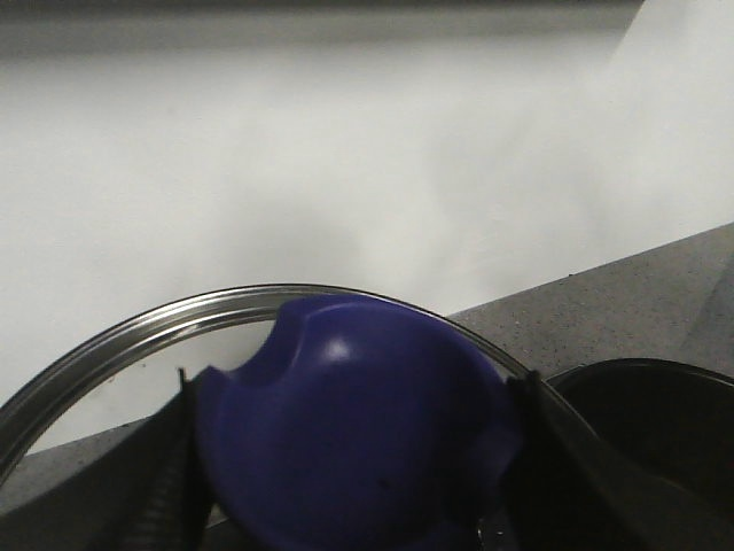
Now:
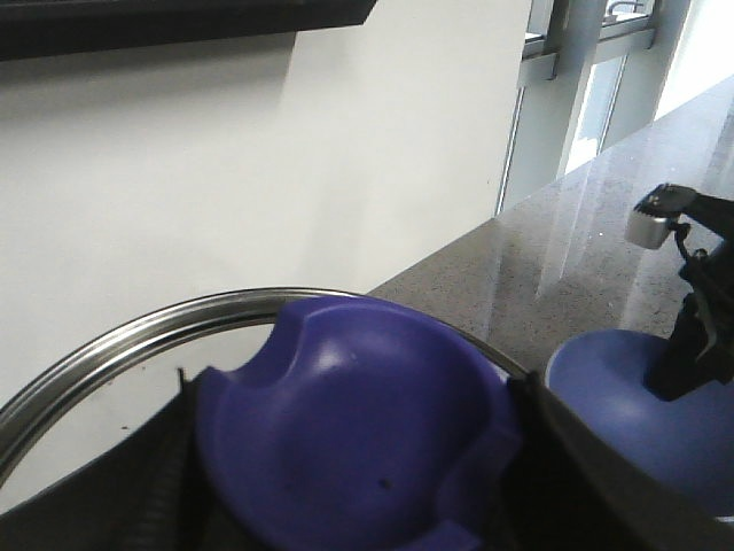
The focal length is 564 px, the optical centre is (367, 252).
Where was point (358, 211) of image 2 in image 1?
[637, 177]
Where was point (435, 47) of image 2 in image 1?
out of view
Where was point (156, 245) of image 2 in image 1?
[477, 170]
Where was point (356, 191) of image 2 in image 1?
[643, 155]
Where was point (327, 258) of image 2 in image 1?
[595, 217]
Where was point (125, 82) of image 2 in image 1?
[505, 18]
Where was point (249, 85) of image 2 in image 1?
[593, 34]
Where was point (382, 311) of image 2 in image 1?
moved
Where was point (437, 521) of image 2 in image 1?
on the gripper
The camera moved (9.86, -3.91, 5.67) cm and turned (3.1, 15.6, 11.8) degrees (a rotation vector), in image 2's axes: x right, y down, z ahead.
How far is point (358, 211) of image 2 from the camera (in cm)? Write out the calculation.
Match in image 1: (637, 177)
Lens distortion: small
With the camera's turn undone = (637, 177) rotated by (-3.1, -15.6, -11.8) degrees = (450, 179)
Parallax in x = 450 - 358 = 92 px
Pixels from centre = 450 - 367 = 83 px
Depth = (focal length · move right - pixels from centre · move ahead) / parallax = (564 · 9.86 - 83 · 5.67) / 92 = (5561.04 - 470.61) / 92 = 5090.43 / 92 = 55.3 cm
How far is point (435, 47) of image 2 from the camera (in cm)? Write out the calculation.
Match in image 1: out of view, so can't triangulate
Depth ≈ 55.9 cm
